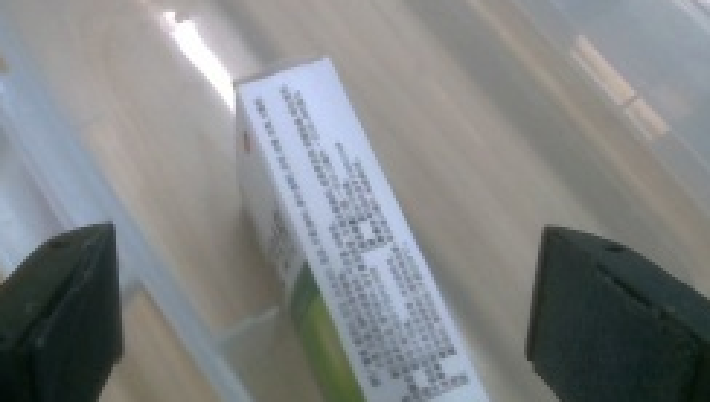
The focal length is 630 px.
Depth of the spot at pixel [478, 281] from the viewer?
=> Looks like 26.1 cm.
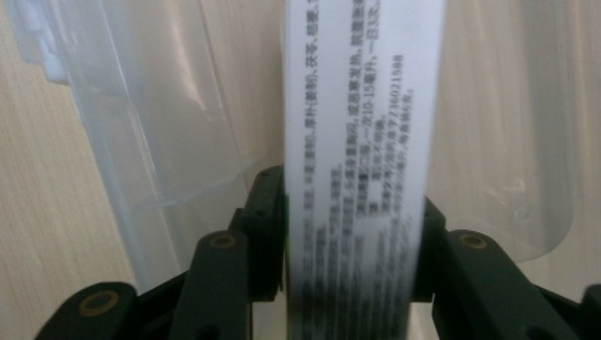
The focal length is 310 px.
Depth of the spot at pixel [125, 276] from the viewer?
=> Looks like 18.0 cm.
